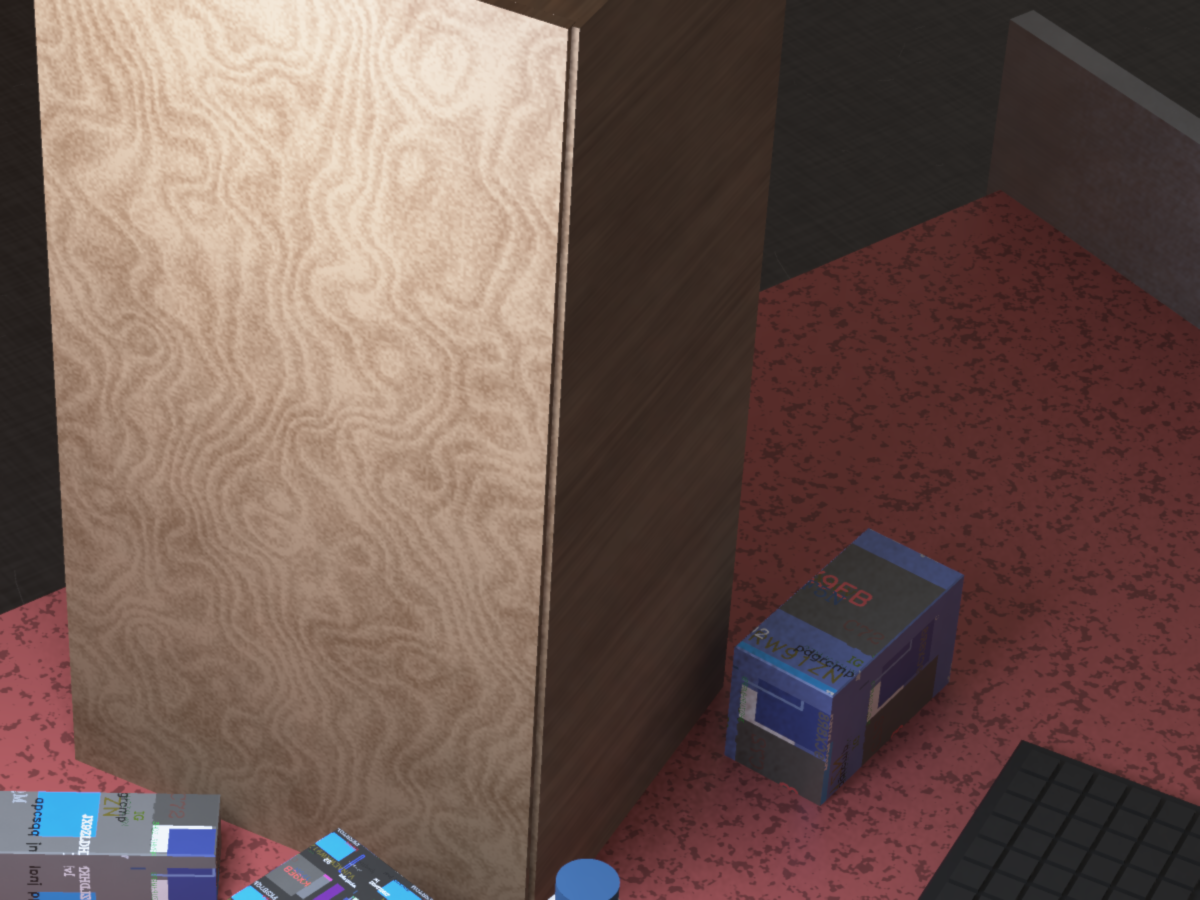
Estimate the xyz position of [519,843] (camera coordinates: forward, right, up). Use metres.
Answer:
(1.827, -0.039, -0.193)

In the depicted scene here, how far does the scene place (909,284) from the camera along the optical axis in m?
2.328

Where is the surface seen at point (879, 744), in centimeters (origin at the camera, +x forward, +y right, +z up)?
(198.8, 14.9, -15.7)

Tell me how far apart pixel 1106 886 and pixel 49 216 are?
632 millimetres

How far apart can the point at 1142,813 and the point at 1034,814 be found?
0.187ft

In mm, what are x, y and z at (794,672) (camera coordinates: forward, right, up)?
(1920, 100, -115)

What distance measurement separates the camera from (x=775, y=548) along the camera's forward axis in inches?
83.46

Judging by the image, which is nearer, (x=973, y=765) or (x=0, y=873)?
(x=0, y=873)

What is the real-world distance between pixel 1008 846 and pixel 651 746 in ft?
0.628

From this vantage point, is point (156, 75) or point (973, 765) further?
point (973, 765)

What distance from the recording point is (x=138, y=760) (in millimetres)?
1932

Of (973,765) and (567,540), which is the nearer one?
(567,540)

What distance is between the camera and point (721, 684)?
2021 millimetres

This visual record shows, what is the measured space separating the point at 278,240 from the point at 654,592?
30.3 cm

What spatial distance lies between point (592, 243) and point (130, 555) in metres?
0.345

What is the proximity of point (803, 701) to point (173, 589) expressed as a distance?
331mm

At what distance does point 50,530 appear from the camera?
305.6 cm

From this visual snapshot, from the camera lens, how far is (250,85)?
1635mm

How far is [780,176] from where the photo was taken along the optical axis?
11.523 feet

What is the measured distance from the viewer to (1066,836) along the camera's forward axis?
1.922 meters

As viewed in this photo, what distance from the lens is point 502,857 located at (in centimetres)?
183.9

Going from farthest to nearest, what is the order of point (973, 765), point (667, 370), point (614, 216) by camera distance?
point (973, 765), point (667, 370), point (614, 216)

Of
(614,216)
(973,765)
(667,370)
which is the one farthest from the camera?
(973,765)
